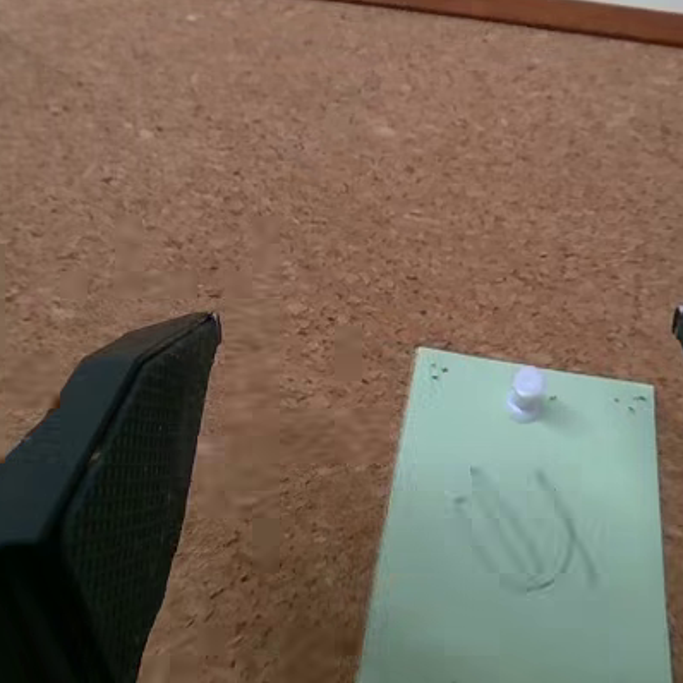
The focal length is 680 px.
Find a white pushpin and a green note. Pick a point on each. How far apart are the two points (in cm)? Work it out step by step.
White pushpin: at (527, 393), depth ~ 13.4 cm
Green note: at (524, 555), depth ~ 12.1 cm
Gap in the image plane ~ 2.7 cm
Depth gap = 13.4 - 12.1 = 1.3 cm
Total distance = sqrt(gap in the image plane**2 + depth gap**2) = sqrt(2.7**2 + 1.3**2) = 3.0 cm
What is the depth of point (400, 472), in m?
0.130
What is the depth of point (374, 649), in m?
0.111
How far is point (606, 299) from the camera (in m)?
0.155
